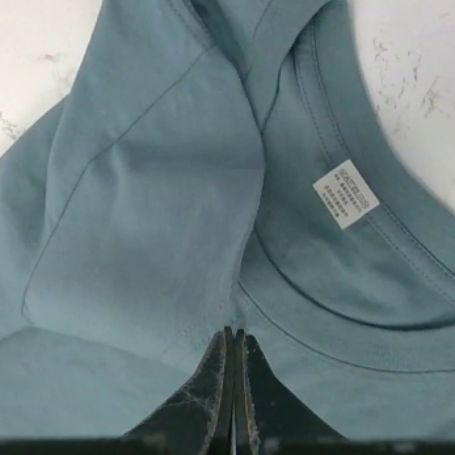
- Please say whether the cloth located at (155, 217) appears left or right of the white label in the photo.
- left
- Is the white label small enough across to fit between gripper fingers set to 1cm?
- no
